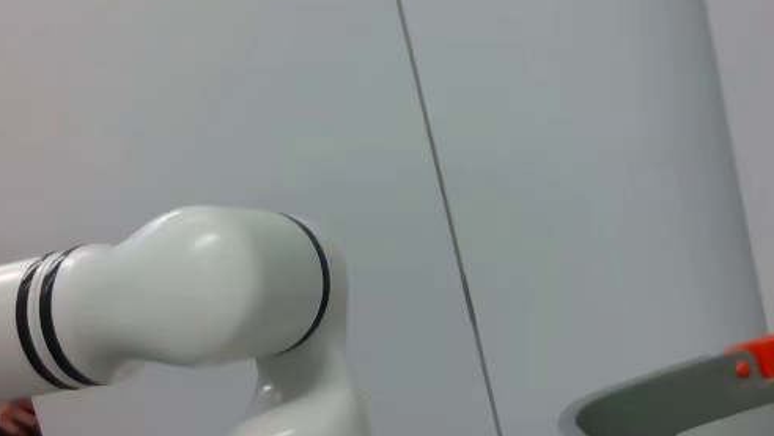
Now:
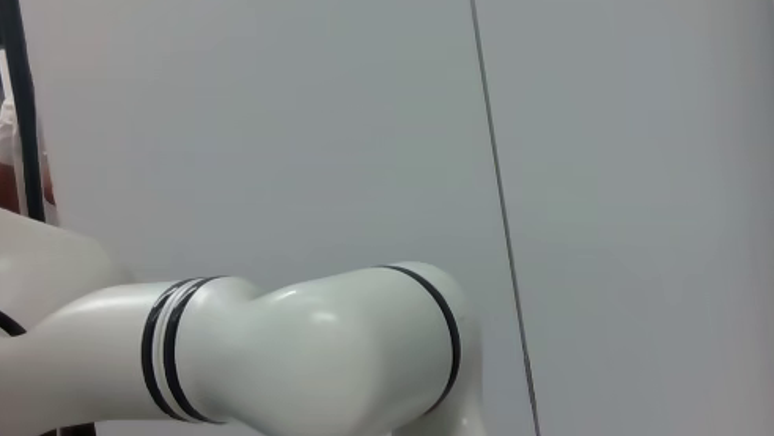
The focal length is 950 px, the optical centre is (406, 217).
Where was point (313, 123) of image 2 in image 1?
[223, 59]
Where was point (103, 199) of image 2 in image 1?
[8, 155]
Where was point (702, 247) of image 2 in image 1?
[629, 154]
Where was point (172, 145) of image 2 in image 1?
[76, 93]
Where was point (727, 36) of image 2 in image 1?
out of view
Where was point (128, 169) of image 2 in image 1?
[32, 122]
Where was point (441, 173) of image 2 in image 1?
[361, 101]
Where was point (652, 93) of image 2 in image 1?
[568, 1]
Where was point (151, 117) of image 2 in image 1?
[51, 65]
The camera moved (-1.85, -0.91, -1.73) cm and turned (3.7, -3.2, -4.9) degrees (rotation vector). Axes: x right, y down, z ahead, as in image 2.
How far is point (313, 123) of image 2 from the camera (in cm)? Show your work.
Match in image 1: (223, 59)
Lens distortion: small
Without the rotation = (223, 59) rotated by (-3.7, 3.2, 4.9) degrees = (290, 110)
Shift in x = 290 − 313 = -23 px
Pixels from centre = 290 − 406 = -116 px
Depth = (focal length × move right − pixels from centre × move ahead) ÷ shift = (950 × (-1.85) − (-116) × (-1.73)) ÷ (-23) = (-1757.5 − 200.68) ÷ (-23) = -1958.18 ÷ (-23) = 85.1 cm
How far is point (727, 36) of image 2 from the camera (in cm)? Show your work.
Match in image 1: out of view, so can't triangulate
Depth by eye ≈ 85.7 cm
